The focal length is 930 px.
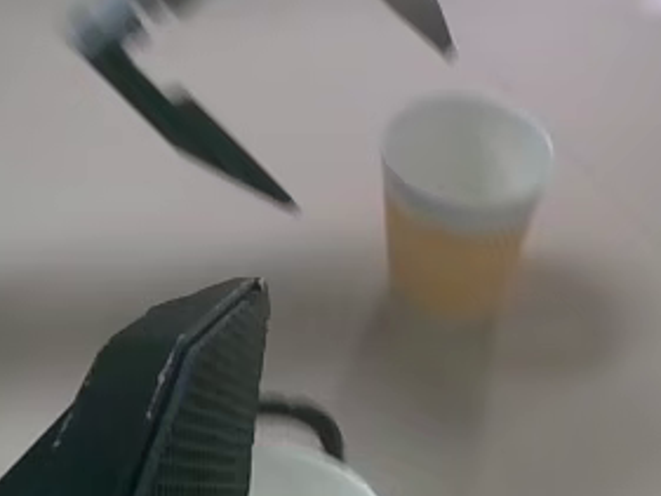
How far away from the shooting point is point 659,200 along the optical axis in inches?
18.20

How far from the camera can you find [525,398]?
0.383m

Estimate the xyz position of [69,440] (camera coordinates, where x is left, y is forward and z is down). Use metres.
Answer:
(0.019, 0.070, 0.014)

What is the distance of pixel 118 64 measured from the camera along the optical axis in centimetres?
26.7

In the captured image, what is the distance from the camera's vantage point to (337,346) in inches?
15.78

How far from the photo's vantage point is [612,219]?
17.77 inches

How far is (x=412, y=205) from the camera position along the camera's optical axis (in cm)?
35.8

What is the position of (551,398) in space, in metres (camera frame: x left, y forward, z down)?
(-0.092, 0.383, 0.063)

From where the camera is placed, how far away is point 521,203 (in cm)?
35.2

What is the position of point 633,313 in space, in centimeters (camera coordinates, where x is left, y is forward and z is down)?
(-13.8, 41.3, 3.0)

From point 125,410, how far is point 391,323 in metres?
0.341

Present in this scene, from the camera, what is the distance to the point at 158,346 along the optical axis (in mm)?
78

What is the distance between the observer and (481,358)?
39.7 centimetres
